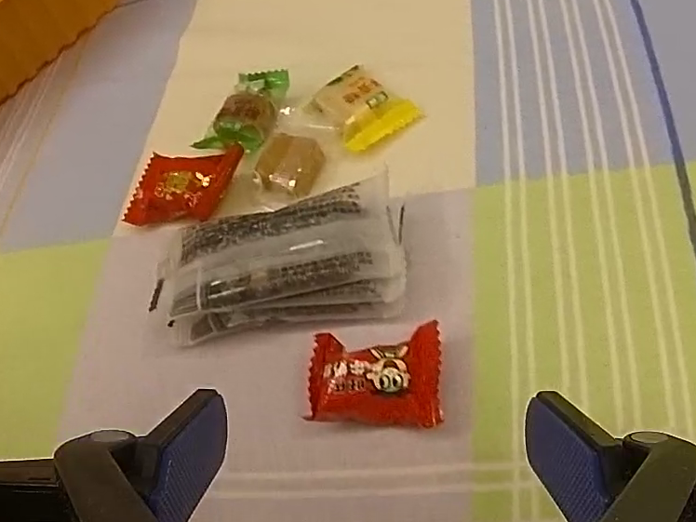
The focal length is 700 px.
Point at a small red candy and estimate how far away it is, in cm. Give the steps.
Position in the image: (384, 384)
Endpoints: (309, 377), (439, 374)
Span in pixels = √((439 - 309)² + (377 - 374)²) = 130 px
Actual span ≈ 3.7 cm
Distance from the camera = focal length × actual span / span in pixels = 700 × 3.7 / 130 = 19.9 cm
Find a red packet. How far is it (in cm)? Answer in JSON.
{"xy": [178, 187], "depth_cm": 25.1}
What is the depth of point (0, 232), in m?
0.292
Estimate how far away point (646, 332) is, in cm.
19.3
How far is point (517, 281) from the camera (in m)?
0.214
